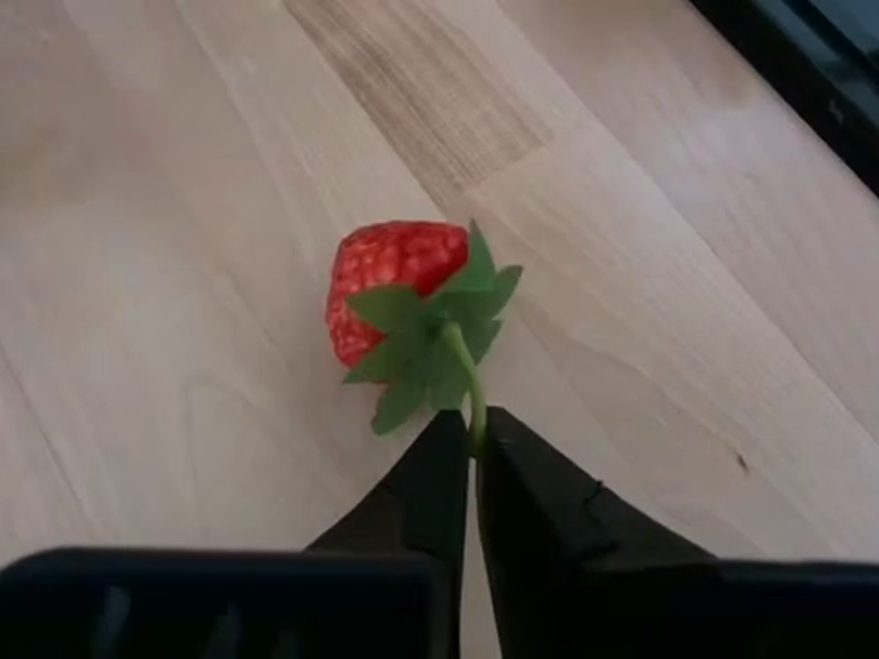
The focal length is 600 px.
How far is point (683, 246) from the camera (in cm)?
13.2
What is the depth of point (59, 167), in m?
0.129
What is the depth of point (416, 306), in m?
0.100
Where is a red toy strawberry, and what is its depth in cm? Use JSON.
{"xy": [422, 291], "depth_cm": 10.0}
